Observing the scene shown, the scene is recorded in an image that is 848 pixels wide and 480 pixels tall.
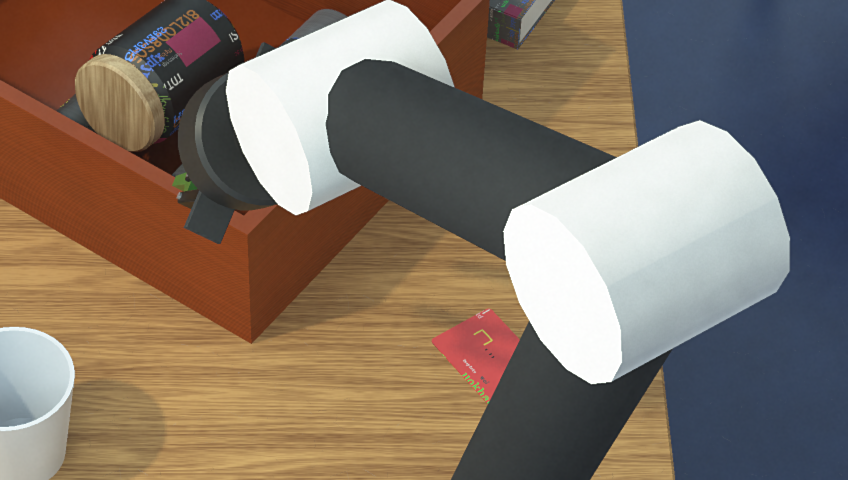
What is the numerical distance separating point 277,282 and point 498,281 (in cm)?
17.0

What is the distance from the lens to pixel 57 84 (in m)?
1.833

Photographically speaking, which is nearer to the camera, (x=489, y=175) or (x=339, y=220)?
(x=489, y=175)

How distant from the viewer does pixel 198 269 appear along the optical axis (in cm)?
165.0

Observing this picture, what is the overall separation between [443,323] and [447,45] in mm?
208

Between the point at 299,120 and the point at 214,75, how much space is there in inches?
20.70

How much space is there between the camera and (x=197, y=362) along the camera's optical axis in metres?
1.660

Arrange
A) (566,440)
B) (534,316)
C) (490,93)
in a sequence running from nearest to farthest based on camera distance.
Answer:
(534,316)
(566,440)
(490,93)

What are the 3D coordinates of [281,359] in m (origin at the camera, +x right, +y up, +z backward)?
(-0.102, -0.086, -1.665)

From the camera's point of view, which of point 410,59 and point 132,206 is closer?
point 410,59

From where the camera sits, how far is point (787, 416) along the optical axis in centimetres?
243.6

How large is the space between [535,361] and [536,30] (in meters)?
0.822

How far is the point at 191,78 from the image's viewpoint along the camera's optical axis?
1696 millimetres

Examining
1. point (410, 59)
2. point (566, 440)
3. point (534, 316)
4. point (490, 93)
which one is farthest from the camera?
point (490, 93)

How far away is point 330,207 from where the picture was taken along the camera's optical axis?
66.16 inches

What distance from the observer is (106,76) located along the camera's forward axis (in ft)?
5.504

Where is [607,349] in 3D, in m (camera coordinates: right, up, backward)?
(0.079, -0.047, -1.003)

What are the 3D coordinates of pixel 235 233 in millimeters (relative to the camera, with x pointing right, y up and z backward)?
(-129, 4, -1590)

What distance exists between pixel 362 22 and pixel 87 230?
525 millimetres

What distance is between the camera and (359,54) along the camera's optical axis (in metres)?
1.224

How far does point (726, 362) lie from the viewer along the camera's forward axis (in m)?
2.480

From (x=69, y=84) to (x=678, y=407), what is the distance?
86.9 centimetres

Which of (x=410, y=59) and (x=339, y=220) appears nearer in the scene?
(x=410, y=59)
